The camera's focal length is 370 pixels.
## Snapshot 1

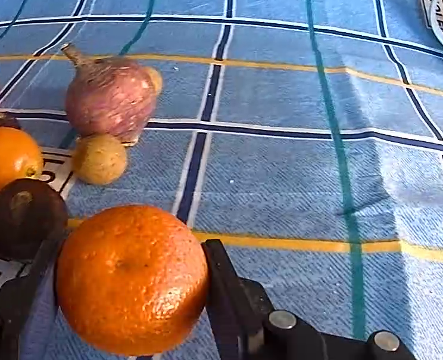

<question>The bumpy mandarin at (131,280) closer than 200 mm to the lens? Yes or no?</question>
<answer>Yes</answer>
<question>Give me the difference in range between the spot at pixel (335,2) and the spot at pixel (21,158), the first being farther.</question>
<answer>170 mm behind.</answer>
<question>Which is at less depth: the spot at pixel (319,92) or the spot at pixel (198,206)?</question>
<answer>The closer one is the spot at pixel (198,206).</answer>
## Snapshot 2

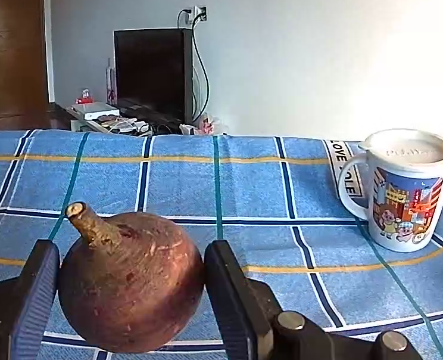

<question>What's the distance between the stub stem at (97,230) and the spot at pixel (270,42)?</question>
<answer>Best guess: 1401 mm.</answer>
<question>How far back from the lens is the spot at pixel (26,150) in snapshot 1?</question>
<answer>Estimated at 157 mm.</answer>
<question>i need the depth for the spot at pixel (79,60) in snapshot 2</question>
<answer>Estimated at 3171 mm.</answer>
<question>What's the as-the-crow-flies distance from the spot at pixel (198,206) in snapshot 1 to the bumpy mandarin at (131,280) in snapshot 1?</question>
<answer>The distance is about 82 mm.</answer>
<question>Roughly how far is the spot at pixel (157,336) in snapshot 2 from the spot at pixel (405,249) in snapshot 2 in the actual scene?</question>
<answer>Just about 304 mm.</answer>
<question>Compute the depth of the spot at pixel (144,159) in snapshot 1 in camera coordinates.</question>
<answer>It's about 190 mm away.</answer>
